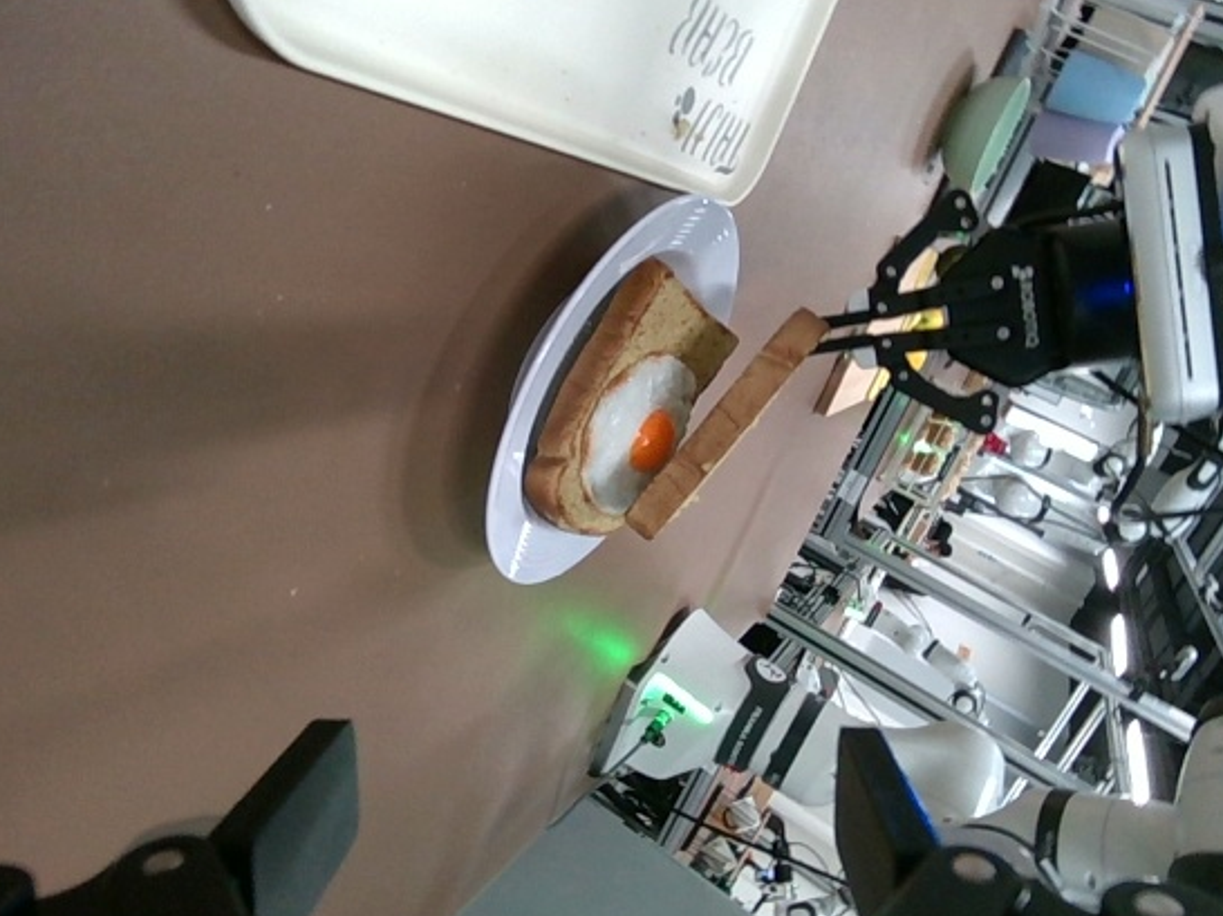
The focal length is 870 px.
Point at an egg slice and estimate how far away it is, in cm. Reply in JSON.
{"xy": [641, 413], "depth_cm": 44.4}
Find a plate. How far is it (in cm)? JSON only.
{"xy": [686, 234], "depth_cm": 42.1}
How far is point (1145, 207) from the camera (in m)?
0.319
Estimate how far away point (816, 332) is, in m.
0.421
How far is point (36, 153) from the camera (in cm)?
18.4
